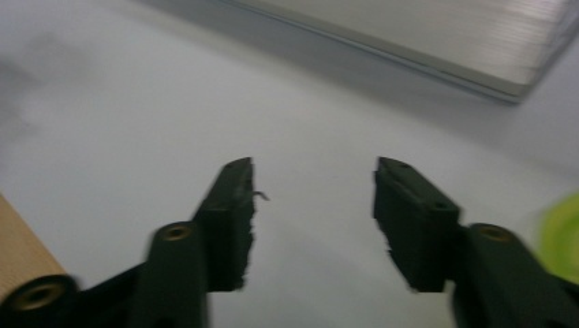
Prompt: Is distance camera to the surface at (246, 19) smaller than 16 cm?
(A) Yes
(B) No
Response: B

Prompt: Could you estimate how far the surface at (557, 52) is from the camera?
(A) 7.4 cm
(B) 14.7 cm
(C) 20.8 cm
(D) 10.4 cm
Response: C

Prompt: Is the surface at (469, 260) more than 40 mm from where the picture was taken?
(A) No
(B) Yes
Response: B

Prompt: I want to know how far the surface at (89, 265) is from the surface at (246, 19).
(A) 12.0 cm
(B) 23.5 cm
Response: B

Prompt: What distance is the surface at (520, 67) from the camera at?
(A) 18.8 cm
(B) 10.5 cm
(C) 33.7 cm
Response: A

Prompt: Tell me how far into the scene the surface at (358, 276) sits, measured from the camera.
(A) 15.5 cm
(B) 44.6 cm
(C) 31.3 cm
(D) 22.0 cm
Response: A

